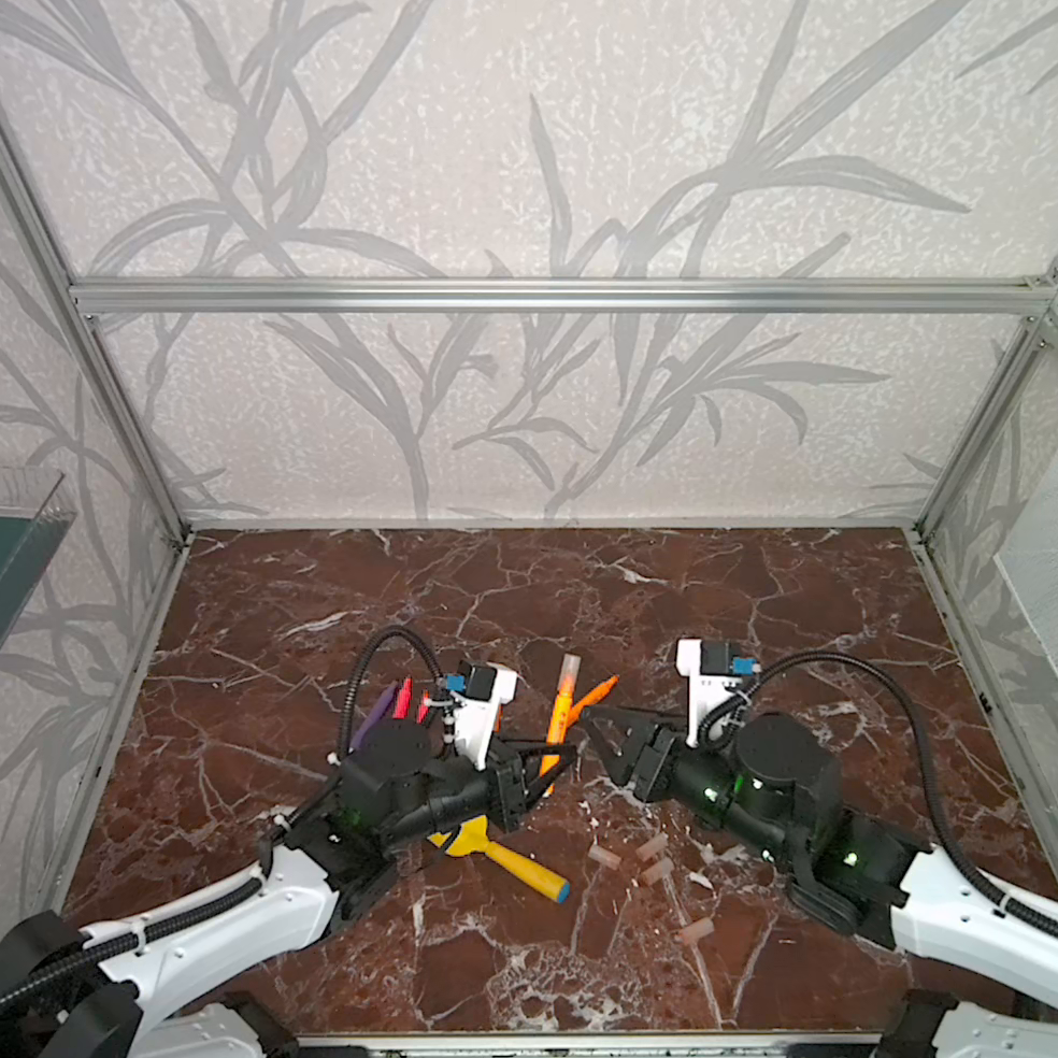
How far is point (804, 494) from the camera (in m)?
1.26
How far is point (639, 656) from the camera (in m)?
1.08
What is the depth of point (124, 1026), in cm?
42.2
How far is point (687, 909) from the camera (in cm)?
86.8
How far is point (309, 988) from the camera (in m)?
0.82
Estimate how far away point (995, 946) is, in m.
0.51
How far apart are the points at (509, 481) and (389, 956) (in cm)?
68.9
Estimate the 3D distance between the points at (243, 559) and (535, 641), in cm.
46.7
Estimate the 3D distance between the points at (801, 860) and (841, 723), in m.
0.49
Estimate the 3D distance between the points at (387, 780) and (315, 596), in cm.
60.3
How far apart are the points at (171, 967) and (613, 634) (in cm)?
74.1
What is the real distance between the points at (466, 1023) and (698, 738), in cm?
39.7
